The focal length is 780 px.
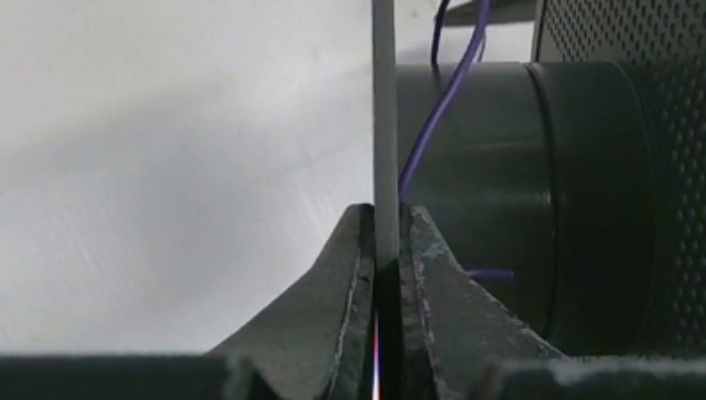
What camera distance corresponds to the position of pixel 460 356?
77mm

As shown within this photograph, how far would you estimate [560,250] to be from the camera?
0.175 m

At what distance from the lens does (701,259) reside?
5.65 inches

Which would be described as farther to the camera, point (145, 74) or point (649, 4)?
point (145, 74)

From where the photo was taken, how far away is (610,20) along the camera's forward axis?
19.2 cm

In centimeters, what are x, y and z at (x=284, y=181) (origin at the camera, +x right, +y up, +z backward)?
(-4.0, 1.2, -46.4)

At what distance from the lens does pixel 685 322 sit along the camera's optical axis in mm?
151

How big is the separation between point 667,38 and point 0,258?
14.13 inches

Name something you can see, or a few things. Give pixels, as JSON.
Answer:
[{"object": "very thin dark purple cable", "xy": [460, 68]}]

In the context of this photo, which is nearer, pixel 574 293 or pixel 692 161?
pixel 692 161

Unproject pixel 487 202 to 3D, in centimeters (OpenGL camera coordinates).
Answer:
(3.1, 0.0, -17.8)

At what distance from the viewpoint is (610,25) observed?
19.2cm

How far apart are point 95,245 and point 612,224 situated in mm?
324

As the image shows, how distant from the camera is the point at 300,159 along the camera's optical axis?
0.469 meters

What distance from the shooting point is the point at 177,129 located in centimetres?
44.9

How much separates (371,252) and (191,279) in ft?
1.120

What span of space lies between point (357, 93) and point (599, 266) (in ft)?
1.082
